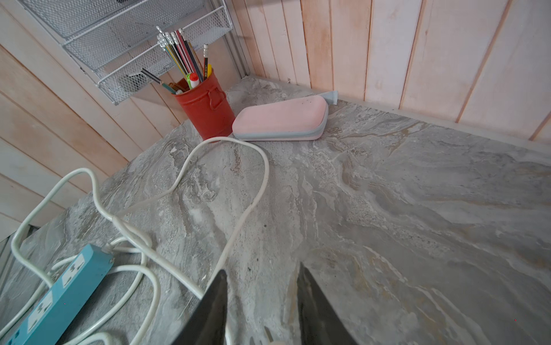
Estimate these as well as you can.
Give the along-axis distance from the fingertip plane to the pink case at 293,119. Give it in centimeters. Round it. Roughly 25 centimeters
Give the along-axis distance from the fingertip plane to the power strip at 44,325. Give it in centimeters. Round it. Roughly 7 centimeters
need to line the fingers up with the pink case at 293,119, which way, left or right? Right
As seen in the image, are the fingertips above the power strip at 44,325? Yes
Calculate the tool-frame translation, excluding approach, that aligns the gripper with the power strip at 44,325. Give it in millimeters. Left 272 millimeters / down 178 millimeters
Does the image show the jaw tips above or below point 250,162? Below
